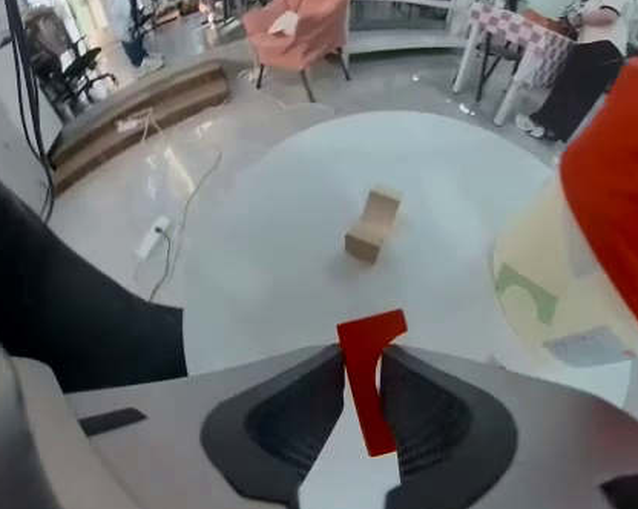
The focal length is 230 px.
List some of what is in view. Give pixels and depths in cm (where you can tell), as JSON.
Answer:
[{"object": "tan block", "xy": [373, 224]}, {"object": "pink-draped chair", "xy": [298, 20], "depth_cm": 97.2}, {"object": "flat red block", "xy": [368, 390]}]

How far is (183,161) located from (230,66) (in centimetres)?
120.9

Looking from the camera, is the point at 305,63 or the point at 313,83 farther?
the point at 313,83

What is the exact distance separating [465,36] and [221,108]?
3.13 metres

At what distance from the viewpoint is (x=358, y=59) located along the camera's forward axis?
1.75 metres

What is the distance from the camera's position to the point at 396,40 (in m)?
1.66

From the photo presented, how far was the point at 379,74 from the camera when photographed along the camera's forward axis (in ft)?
5.18

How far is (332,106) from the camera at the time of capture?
139.9 centimetres

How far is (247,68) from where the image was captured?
177.7 centimetres

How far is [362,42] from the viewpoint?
64.29 inches

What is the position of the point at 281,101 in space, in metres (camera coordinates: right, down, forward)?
(-0.308, -1.079, 1.477)

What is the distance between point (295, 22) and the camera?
44.61 inches

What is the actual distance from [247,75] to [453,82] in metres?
1.83

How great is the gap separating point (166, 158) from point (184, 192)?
406 millimetres

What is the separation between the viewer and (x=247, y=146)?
1297mm

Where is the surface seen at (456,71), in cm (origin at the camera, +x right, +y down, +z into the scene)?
(126.5, -178.7, 158.0)

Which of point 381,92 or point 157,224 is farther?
point 381,92
